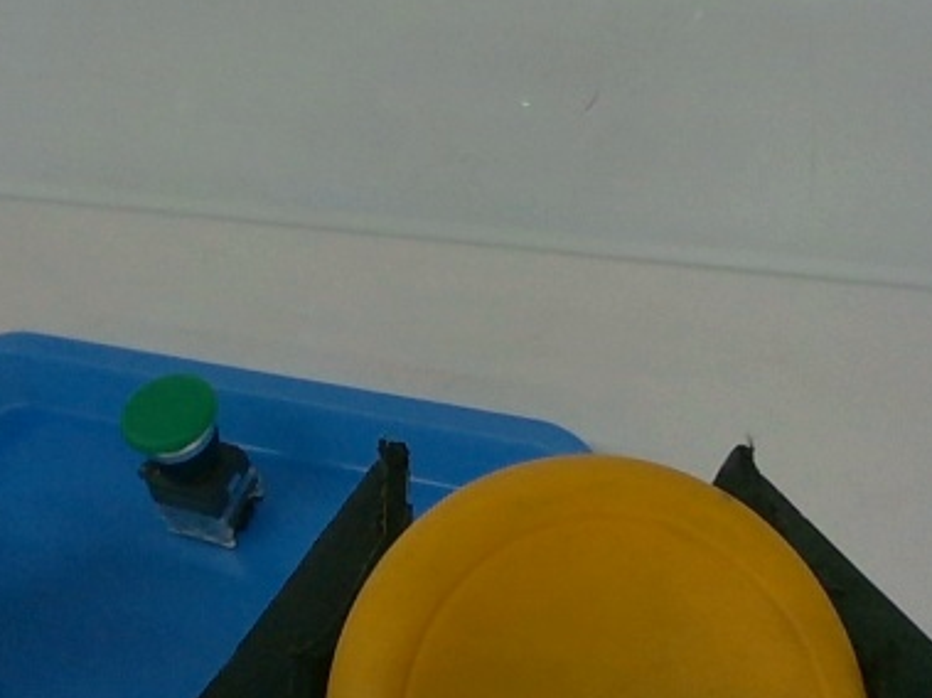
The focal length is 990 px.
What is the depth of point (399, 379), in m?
0.486
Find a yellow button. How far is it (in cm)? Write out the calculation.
Position in the image: (588, 650)
Opposite edges: (340, 645), (849, 645)
Size in the image = 849 - 340 = 509 px
Real size ~ 3.7 cm
Depth = focal length * real size / size in the image = 990 * 3.7 / 509 = 7.2 cm
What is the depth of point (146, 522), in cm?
43.2
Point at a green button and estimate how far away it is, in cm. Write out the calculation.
Position in the image: (168, 416)
Opposite edges: (124, 430), (215, 400)
Size in the image = sqrt((215 - 124)**2 + (430 - 400)**2) = 96 px
Real size ~ 3.6 cm
Depth = focal length * real size / size in the image = 990 * 3.6 / 96 = 37.1 cm
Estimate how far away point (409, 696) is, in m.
0.066
